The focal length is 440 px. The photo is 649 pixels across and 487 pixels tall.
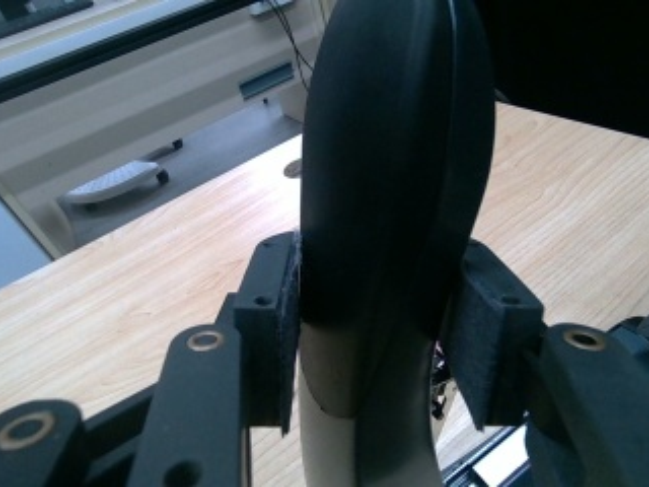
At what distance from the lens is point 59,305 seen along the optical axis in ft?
1.487

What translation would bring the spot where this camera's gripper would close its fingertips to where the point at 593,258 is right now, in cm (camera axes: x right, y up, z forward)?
(19.7, -0.4, 22.4)

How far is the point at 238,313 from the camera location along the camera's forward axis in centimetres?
7.5

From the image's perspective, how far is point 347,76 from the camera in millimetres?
78

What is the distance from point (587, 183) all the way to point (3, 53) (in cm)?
131.6

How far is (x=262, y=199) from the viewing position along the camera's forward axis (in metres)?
0.517

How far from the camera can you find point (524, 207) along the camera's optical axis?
15.76 inches

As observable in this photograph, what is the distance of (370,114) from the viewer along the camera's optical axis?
75 millimetres

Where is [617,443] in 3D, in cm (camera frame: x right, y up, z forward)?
(3.3, -2.3, 5.0)

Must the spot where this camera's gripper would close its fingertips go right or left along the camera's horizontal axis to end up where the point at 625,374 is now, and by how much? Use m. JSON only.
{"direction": "right", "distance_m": 0.033}

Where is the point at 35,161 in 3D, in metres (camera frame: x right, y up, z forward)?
(-0.855, 0.243, 1.285)

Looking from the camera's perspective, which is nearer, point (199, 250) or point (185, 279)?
point (185, 279)

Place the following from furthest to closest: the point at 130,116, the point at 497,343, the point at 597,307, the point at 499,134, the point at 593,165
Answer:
the point at 130,116 > the point at 499,134 > the point at 593,165 > the point at 597,307 > the point at 497,343

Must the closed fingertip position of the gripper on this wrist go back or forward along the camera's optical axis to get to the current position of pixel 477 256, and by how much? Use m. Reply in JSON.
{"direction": "back", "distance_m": 0.021}

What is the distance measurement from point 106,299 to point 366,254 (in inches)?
16.95

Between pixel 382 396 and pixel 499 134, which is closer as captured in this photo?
pixel 382 396

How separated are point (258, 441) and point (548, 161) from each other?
37.6cm

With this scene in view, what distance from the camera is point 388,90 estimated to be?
7.2 cm

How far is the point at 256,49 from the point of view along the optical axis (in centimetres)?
150.6

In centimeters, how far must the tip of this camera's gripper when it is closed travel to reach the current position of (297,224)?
35.2

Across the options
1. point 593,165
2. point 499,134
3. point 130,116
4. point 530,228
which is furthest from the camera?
point 130,116

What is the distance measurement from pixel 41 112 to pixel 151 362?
3.929 feet

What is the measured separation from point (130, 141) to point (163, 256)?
1126mm

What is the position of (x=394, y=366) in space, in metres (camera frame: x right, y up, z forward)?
(0.014, -0.024, 0.087)

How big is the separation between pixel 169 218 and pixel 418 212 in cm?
50.3

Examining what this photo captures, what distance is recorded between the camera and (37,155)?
1.281 meters

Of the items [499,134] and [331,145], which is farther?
[499,134]
